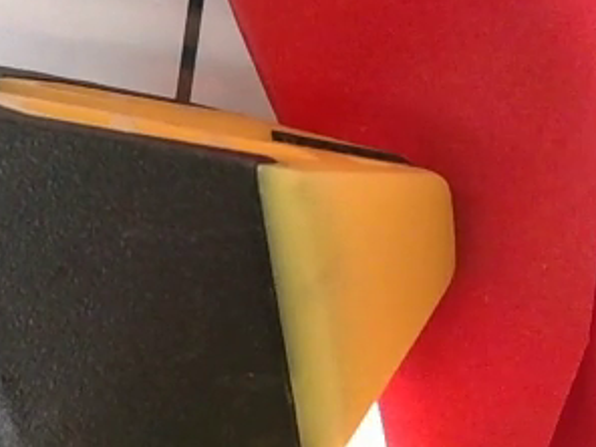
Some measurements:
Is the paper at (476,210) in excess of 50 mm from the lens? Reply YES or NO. YES
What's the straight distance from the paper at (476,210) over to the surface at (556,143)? 14 mm
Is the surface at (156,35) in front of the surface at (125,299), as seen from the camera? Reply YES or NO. NO
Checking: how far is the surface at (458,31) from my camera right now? 117 mm
